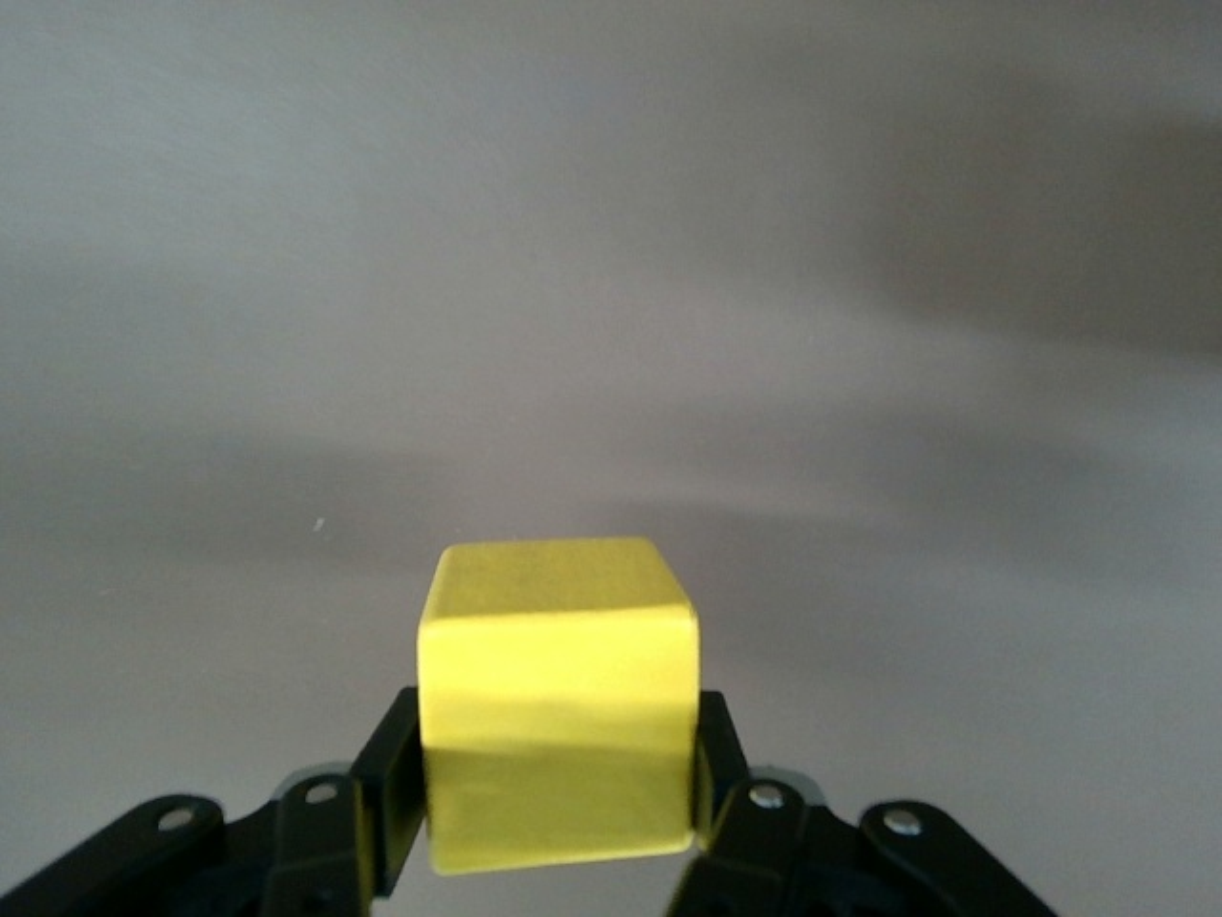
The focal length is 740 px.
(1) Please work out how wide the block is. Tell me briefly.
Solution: I'd put it at 0.050m.
